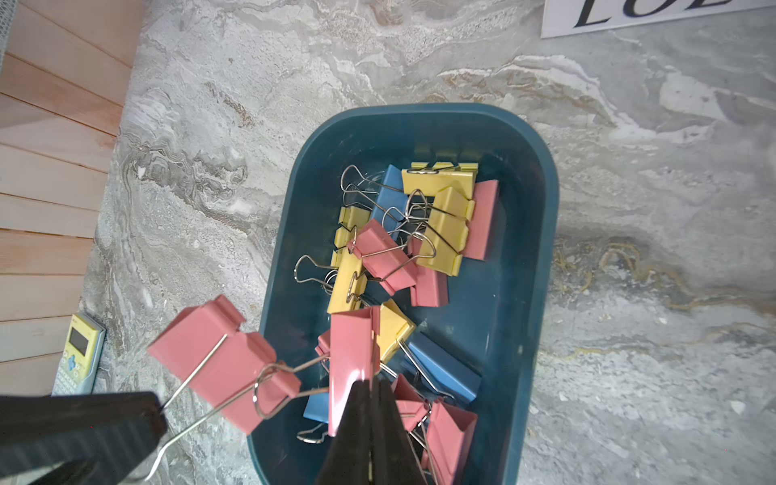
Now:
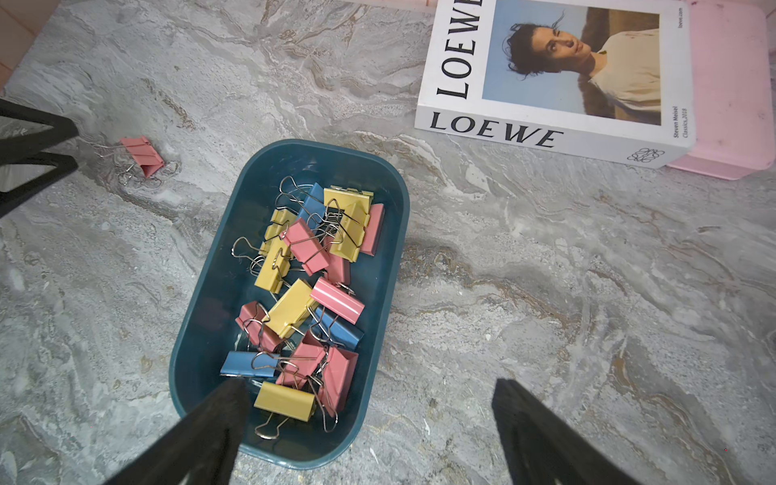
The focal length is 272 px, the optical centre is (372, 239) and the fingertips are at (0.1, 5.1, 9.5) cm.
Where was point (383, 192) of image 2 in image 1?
[494, 160]
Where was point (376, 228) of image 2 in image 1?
[488, 220]
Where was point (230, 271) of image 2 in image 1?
[299, 296]
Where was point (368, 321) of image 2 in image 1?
[488, 360]
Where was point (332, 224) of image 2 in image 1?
[417, 220]
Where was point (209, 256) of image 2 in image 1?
[270, 281]
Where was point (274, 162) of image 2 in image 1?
[332, 148]
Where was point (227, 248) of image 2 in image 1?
[290, 270]
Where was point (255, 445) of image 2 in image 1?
out of view
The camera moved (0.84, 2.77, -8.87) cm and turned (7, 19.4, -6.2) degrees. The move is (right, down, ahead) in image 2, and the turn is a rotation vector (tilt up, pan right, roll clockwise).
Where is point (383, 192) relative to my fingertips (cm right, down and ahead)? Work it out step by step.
Same point in image 1: (494, 160)
Lens distortion: small
Corrected for the turn = (494, 160) rotated by (-7, -19.4, 6.2) degrees = (398, 208)
Shift in y = 208 - 192 = 16 px
Pixels from centre = 208 - 239 = -31 px
Depth = (focal length * move down - pixels from centre * move ahead) / shift = (272 * 2.77 - (-31) * (-8.87)) / 16 = (753.44 - 274.97) / 16 = 478.47 / 16 = 29.9 cm
Right of the camera ~ 1.2 cm
Down from the camera ~ -4.8 cm
Offset = (right, down, depth) - fingertips = (1.2, -4.8, 29.9) - (0.1, 5.1, 9.5) = (1.1, -9.9, 20.4) cm
Between the fingers? no
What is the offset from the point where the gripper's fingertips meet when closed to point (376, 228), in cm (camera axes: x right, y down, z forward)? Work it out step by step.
Same point in image 1: (488, 220)
Lens distortion: small
Corrected for the turn = (488, 220) rotated by (-7, -19.4, 6.2) degrees = (389, 261)
Shift in y = 261 - 228 = 33 px
Pixels from centre = 261 - 239 = 22 px
Depth = (focal length * move down - pixels from centre * move ahead) / shift = (272 * 2.77 - 22 * (-8.87)) / 33 = (753.44 - (-195.14)) / 33 = 948.58 / 33 = 28.7 cm
Right of the camera = (x - centre x) * depth / focal length = (376 - 372) * 28.7 / 272 = 0.4 cm
Down from the camera = (y - centre y) * depth / focal length = (228 - 239) * 28.7 / 272 = -1.2 cm
Offset = (right, down, depth) - fingertips = (0.4, -1.2, 28.7) - (0.1, 5.1, 9.5) = (0.3, -6.3, 19.2) cm
Between the fingers? no
